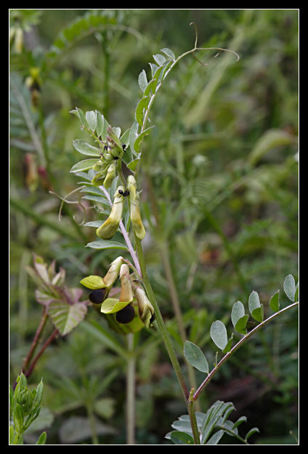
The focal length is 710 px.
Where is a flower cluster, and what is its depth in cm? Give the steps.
Pixel: (126, 302)
Edges: (99, 276), (147, 328)
Size in pixels = sqrt((147 - 99)^2 + (328 - 276)^2) = 71 px
True size: about 2.7 cm
Depth = focal length * true size / size in pixels = 710 * 2.7 / 71 = 27.0 cm
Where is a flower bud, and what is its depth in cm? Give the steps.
Pixel: (112, 217)
Edges: (104, 239), (123, 187)
Size in pixels = sqrt((123 - 104)^2 + (239 - 187)^2) = 55 px
True size: about 1.9 cm
Depth = focal length * true size / size in pixels = 710 * 1.9 / 55 = 24.5 cm
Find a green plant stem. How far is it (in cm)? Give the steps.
Pixel: (160, 319)
Edges: (135, 235), (186, 404)
Size in pixels = sqrt((186 - 135)^2 + (404 - 235)^2) = 177 px
True size: about 6.2 cm
Depth = focal length * true size / size in pixels = 710 * 6.2 / 177 = 24.9 cm
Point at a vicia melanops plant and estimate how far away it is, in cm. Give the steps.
Pixel: (138, 289)
Edges: (97, 111), (208, 443)
Size in pixels = sqrt((208 - 97)^2 + (443 - 111)^2) = 350 px
True size: about 13.0 cm
Depth = focal length * true size / size in pixels = 710 * 13.0 / 350 = 26.4 cm
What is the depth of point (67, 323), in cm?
31.0
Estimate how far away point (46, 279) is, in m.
0.326
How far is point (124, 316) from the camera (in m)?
0.267
